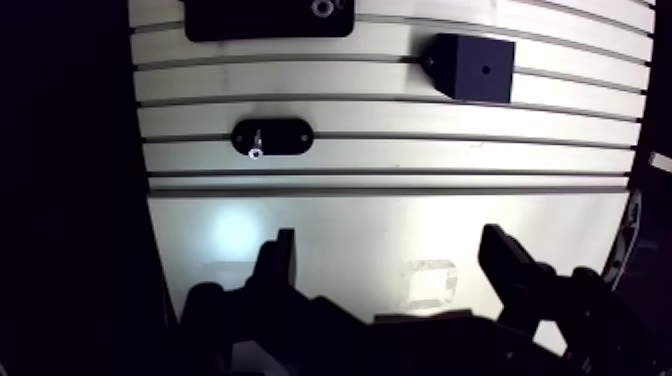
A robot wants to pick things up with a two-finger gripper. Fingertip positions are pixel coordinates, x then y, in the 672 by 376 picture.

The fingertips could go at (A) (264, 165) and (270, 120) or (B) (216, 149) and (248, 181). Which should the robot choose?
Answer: A

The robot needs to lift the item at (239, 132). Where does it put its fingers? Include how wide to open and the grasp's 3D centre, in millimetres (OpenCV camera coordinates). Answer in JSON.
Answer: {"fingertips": [[259, 117], [259, 166]], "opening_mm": 63, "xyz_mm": [-75, -61, 462]}

